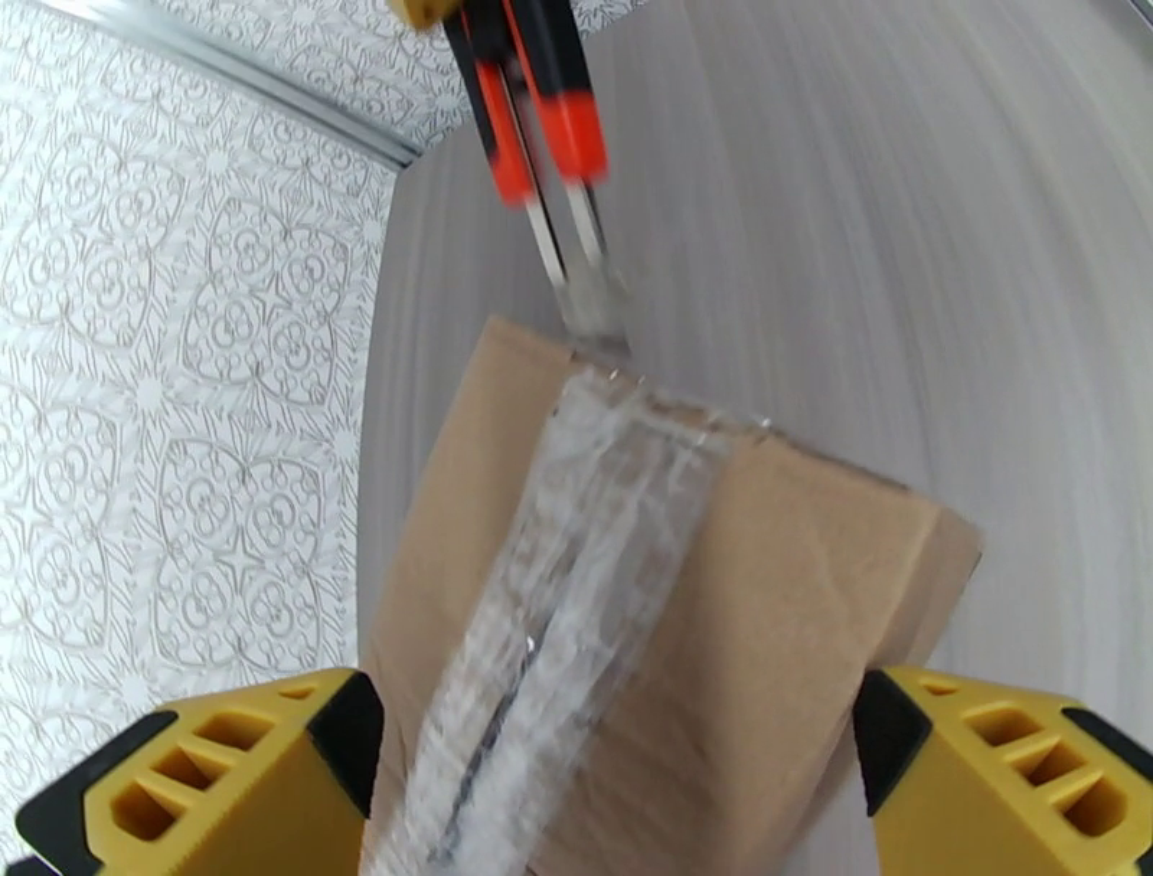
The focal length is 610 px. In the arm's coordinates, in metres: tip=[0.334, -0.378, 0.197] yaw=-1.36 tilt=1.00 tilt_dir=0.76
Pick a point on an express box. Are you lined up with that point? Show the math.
Express box: at (778, 604)
Going straight down, the gripper lands at: (705, 695)
Gap right in the image: about 0.016 m
Gap up in the image: about 0.018 m
Image right, in the arm's axes = (cos(yaw), sin(yaw)) = (cos(-1.36), sin(-1.36)) = (0.209, -0.978)
Image up, in the arm's axes = (-sin(yaw), cos(yaw)) = (0.978, 0.209)
Move = gap right * image right + gap up * image up = 0.016 * (0.209, -0.978) + 0.018 * (0.978, 0.209) = (0.021, -0.012) m
Target = tip + move = (0.334, -0.378) + (0.021, -0.012) = (0.355, -0.390) m
Length of the move = sqrt(0.021^2 + (-0.012)^2) = 0.024 m
Lined up (within 0.02 m)? 0.024 >= 0.02, so no
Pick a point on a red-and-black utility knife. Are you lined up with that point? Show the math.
Red-and-black utility knife: at (574, 137)
Going straight down, the gripper lands at: (705, 695)
Gap right in the image: about -0.005 m
Gap up in the image: about 0.114 m
Image right, in the arm's axes = (cos(yaw), sin(yaw)) = (cos(-1.36), sin(-1.36)) = (0.209, -0.978)
Image up, in the arm's axes = (-sin(yaw), cos(yaw)) = (0.978, 0.209)
Move = gap right * image right + gap up * image up = -0.005 * (0.209, -0.978) + 0.114 * (0.978, 0.209) = (0.110, 0.029) m
Target = tip + move = (0.334, -0.378) + (0.110, 0.029) = (0.444, -0.349) m
Length of the move = sqrt(0.110^2 + 0.029^2) = 0.114 m
Lined up (within 0.02 m)? 0.114 >= 0.02, so no
